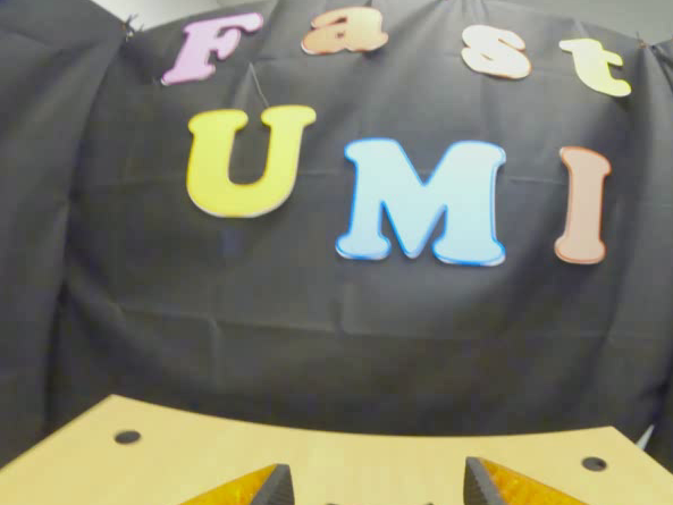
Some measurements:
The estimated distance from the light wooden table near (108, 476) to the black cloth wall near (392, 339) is 67.8 centimeters.
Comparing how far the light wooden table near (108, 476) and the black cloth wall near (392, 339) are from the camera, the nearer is the light wooden table.
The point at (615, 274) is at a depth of 70.9 centimeters.
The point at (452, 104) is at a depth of 83.7 centimeters.
